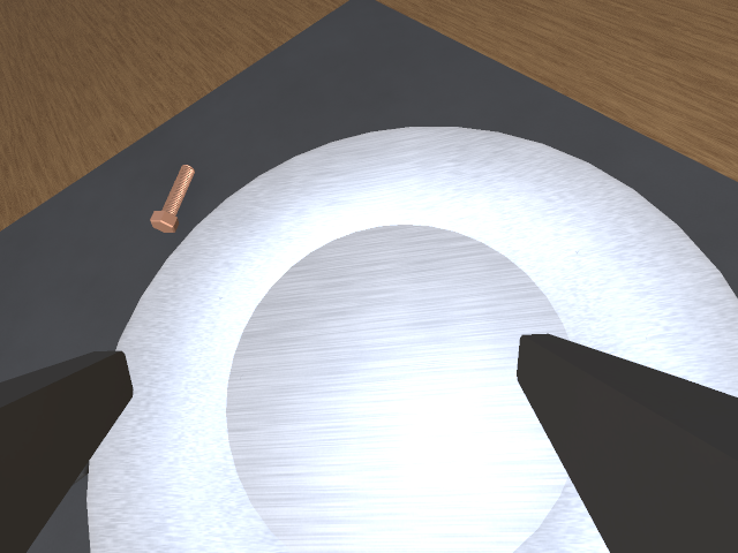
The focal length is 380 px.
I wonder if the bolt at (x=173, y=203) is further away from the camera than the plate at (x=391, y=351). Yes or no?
Yes.
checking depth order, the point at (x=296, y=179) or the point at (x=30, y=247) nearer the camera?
The point at (x=296, y=179).
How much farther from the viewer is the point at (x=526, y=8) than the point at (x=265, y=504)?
Around 141.8 centimeters.
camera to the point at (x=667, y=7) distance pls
Around 139.6 centimeters.
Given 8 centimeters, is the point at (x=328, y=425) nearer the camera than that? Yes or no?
No.
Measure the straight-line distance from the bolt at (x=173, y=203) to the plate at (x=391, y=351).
Around 15.6 centimeters.
